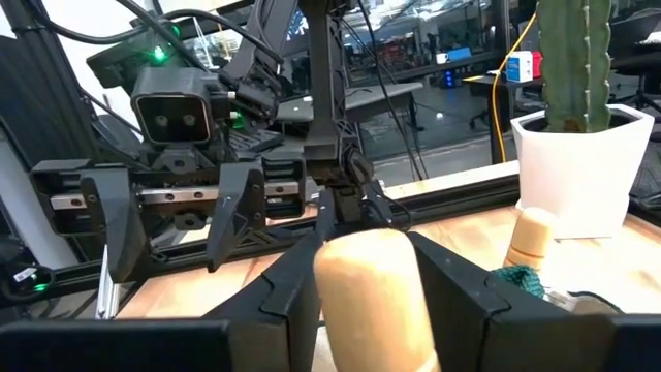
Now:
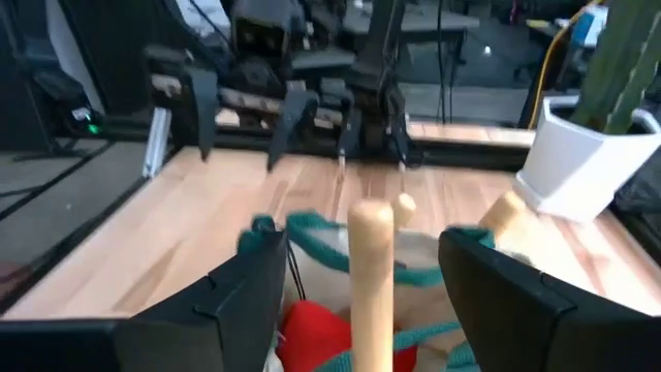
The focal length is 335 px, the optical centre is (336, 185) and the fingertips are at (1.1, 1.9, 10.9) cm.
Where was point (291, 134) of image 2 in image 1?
[236, 217]
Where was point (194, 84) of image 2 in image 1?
[98, 188]
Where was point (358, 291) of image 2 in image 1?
out of view
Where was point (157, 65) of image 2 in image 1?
[54, 182]
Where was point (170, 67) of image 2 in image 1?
[76, 182]
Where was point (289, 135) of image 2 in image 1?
[233, 219]
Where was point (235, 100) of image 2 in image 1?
[163, 199]
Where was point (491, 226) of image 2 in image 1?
[522, 260]
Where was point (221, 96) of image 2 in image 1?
[142, 197]
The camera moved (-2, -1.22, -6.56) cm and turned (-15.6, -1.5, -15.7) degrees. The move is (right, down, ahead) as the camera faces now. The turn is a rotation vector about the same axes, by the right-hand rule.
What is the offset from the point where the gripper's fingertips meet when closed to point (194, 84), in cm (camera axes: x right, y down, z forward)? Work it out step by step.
Same point in image 1: (98, 188)
Lens distortion: small
With the camera's turn undone = (98, 188) rotated by (15.6, 1.5, 15.7) degrees = (118, 29)
Parallax in x = 118 − 194 = -76 px
Pixels from centre = 118 − 336 = -218 px
Depth = (focal length × move right − pixels from centre × move ahead) / parallax = (335 × (-2) − (-218) × (-6.56)) / (-76) = (-670 − 1430.08) / (-76) = -2100.08 / (-76) = 27.6 cm
Right of the camera = (x − centre x) × depth / focal length = (194 − 336) × 27.6 / 335 = -11.7 cm
Down from the camera = (y − centre y) × depth / focal length = (84 − 185) × 27.6 / 335 = -8.3 cm
From the fingertips = (right, down, depth) − fingertips = (-11.7, -8.3, 27.6) − (1.1, 1.9, 10.9) = (-12.8, -10.2, 16.7) cm
Between the fingers? no
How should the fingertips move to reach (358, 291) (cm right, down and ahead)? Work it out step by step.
Same point in image 1: out of view, so can't triangulate
Depth by eye ≈ 11.7 cm
Right of the camera = (x − centre x) × depth / focal length = (358 − 336) × 11.7 / 335 = 0.8 cm
Down from the camera = (y − centre y) × depth / focal length = (291 − 185) × 11.7 / 335 = 3.7 cm
From the fingertips = (right, down, depth) − fingertips = (0.8, 3.7, 11.7) − (1.1, 1.9, 10.9) = (-0.3, 1.8, 0.8) cm
Between the fingers? no
